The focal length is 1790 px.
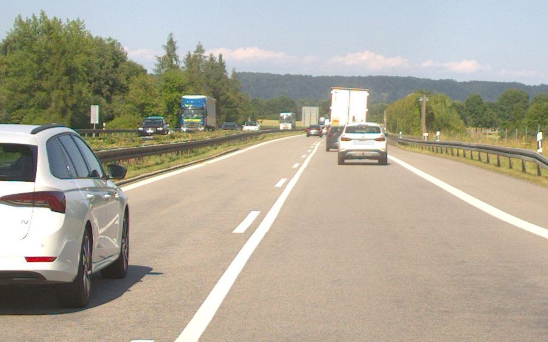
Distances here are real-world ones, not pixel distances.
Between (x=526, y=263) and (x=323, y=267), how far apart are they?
2.25m

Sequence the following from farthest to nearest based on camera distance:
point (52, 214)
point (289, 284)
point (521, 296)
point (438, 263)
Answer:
1. point (438, 263)
2. point (289, 284)
3. point (521, 296)
4. point (52, 214)

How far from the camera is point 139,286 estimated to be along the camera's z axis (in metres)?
16.3

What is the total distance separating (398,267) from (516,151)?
132 feet

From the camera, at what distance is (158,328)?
13076 millimetres

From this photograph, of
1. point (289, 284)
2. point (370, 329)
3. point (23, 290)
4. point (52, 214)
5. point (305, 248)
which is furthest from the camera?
point (305, 248)

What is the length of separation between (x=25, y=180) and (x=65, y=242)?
1.15 metres

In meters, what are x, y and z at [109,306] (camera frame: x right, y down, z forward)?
(-1.33, 1.10, 14.54)

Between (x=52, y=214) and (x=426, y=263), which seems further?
(x=426, y=263)

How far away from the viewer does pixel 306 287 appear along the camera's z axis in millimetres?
16191

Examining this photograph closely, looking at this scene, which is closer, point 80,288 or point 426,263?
point 80,288

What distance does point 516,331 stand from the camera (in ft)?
42.4

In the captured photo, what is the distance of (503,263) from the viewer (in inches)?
753

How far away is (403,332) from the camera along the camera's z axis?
12.9 m

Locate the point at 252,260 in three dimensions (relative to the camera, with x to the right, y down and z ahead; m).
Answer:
(-0.23, 0.96, 19.22)

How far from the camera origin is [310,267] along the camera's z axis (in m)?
18.4

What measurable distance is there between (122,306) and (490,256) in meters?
6.57

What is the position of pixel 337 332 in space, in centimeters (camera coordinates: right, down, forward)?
(45, 115, 1281)

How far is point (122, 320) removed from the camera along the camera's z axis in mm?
13523

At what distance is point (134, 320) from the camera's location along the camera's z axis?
1359cm

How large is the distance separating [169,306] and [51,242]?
272 centimetres

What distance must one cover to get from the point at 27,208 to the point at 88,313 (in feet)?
8.32
